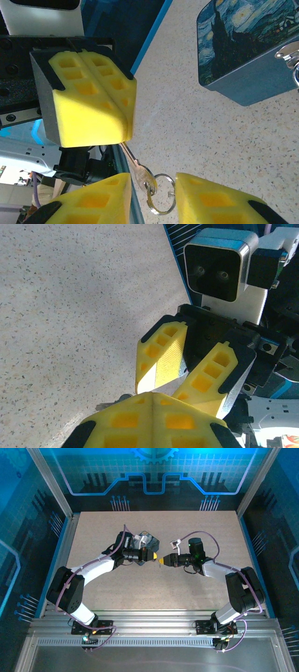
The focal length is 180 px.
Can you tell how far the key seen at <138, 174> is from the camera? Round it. 10 centimetres
